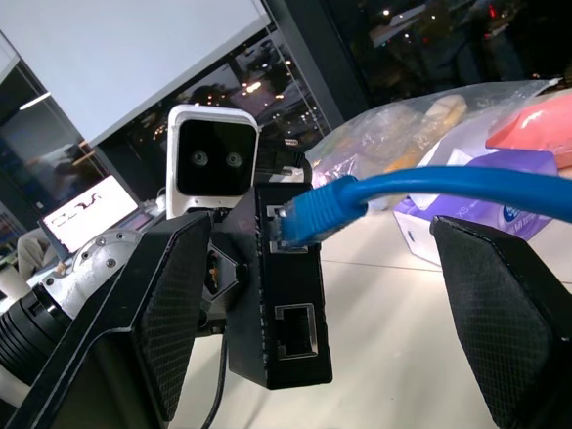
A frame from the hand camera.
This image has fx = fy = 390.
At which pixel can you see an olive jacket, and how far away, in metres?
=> no olive jacket in this image
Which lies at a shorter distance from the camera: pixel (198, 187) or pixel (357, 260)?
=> pixel (198, 187)
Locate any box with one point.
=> (288, 303)
